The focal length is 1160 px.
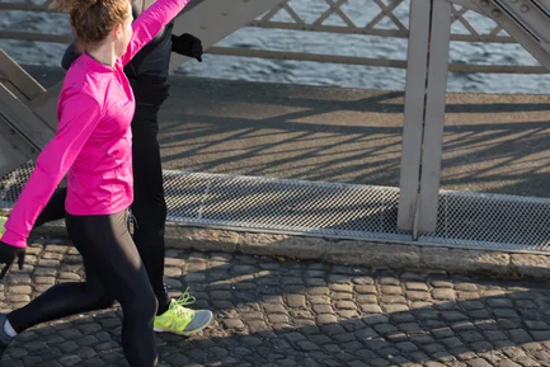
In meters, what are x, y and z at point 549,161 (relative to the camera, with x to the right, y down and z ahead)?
(1.88, -0.15, 7.92)

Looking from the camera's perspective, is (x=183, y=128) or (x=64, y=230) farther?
(x=183, y=128)

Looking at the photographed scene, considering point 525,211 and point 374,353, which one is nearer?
point 374,353

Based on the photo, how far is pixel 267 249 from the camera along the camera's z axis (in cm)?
648

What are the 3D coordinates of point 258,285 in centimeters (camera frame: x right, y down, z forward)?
(-9, 54, 617)

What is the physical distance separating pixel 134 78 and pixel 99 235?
33.4 inches

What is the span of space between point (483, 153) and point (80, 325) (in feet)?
11.5

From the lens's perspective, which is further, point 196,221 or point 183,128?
point 183,128

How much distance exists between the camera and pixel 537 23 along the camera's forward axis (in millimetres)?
6145

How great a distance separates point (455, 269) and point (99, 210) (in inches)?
97.8

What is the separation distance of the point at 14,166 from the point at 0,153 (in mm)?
115

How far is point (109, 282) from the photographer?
15.5 feet

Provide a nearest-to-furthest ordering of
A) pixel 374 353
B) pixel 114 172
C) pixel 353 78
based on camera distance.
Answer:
pixel 114 172 < pixel 374 353 < pixel 353 78

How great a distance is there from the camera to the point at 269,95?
8.92 m

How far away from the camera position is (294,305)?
19.6 feet

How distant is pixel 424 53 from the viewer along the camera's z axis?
6294 mm

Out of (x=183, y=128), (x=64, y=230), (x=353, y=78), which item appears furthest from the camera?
(x=353, y=78)

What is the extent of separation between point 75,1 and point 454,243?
2954 mm

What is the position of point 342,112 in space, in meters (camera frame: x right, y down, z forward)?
(0.51, -0.54, 8.71)

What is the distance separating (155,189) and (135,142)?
266 mm

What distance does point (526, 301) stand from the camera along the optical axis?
6102 mm

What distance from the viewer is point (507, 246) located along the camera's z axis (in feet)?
21.4

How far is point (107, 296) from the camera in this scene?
4.99 metres
